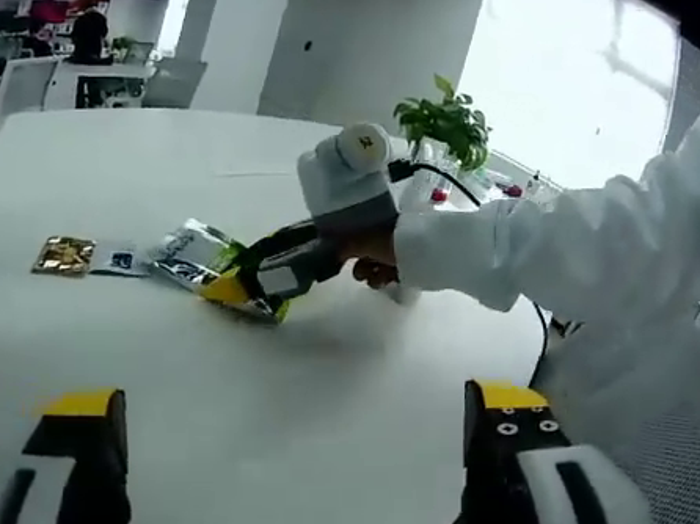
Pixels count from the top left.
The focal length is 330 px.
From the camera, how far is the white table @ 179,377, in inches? That's 8.2 in.
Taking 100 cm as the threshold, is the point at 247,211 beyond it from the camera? no
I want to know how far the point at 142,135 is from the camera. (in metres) It's roughly 0.594 m from the lens.
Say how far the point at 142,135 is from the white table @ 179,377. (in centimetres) ~62.9 cm
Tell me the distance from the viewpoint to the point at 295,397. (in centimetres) Approximately 23.6 cm.
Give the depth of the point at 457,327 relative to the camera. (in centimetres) Depth: 39.1 cm.
